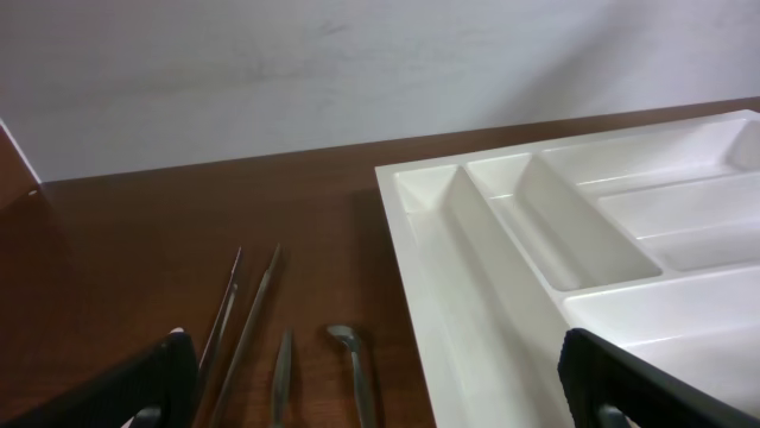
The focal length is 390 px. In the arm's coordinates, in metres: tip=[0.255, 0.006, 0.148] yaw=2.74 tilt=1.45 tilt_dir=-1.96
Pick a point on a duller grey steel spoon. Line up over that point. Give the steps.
Duller grey steel spoon: pixel (344, 333)
Going straight down, the gripper lands: below the image
Offset right in the image ≈ -0.044 m
Offset up in the image ≈ 0.141 m
Image right, in the arm's axes = (cos(yaw), sin(yaw)) = (cos(2.74), sin(2.74)) = (-0.920, 0.391)
Image up, in the arm's axes = (-sin(yaw), cos(yaw)) = (-0.391, -0.920)
Move = offset right * image right + offset up * image up = -0.044 * (-0.920, 0.391) + 0.141 * (-0.391, -0.920) = (-0.015, -0.147) m
New position = tip + move = (0.255, 0.006) + (-0.015, -0.147) = (0.240, -0.141) m
Length of the move = sqrt((-0.015)^2 + (-0.147)^2) = 0.148 m
Lined up to begin with (within 0.02 m)? 0.148 >= 0.02, so no
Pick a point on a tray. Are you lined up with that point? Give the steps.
Tray: pixel (587, 231)
Going straight down, the gripper lands: below the image
Offset right in the image ≈ 0.168 m
Offset up in the image ≈ 0.211 m
Image right, in the arm's axes = (cos(yaw), sin(yaw)) = (cos(2.74), sin(2.74)) = (-0.920, 0.391)
Image up, in the arm's axes = (-sin(yaw), cos(yaw)) = (-0.391, -0.920)
Move = offset right * image right + offset up * image up = 0.168 * (-0.920, 0.391) + 0.211 * (-0.391, -0.920) = (-0.237, -0.128) m
New position = tip + move = (0.255, 0.006) + (-0.237, -0.128) = (0.018, -0.122) m
Length of the move = sqrt((-0.237)^2 + (-0.128)^2) = 0.269 m
Lined up (within 0.02 m)? 0.269 >= 0.02, so no
